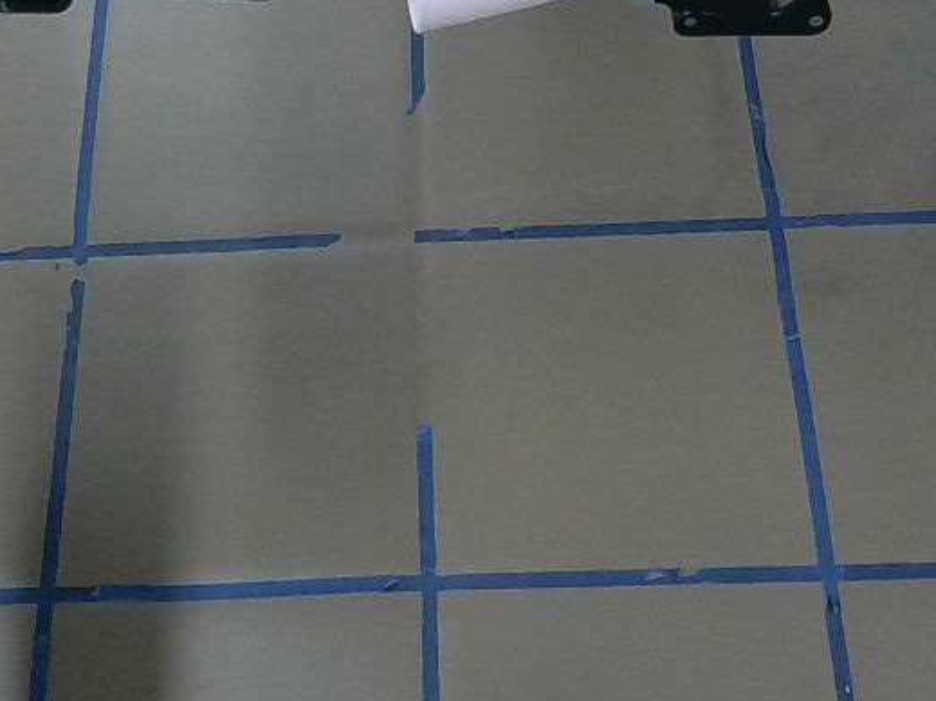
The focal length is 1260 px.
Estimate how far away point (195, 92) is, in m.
0.943
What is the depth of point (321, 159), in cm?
91.1
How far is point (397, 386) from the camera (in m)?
0.841
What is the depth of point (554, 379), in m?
0.835
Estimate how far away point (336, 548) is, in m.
0.798
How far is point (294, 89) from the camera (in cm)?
94.3
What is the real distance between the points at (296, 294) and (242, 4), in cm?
25.2
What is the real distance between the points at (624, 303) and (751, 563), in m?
0.188
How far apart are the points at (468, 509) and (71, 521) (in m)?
0.256
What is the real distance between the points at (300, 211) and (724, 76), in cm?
32.6
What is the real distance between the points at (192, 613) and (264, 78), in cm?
39.3
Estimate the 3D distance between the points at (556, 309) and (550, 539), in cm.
15.8
